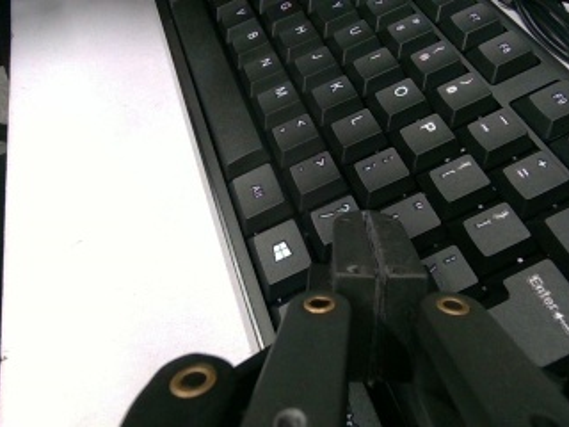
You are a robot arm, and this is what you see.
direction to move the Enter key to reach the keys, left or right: left
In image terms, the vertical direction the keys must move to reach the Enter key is down.
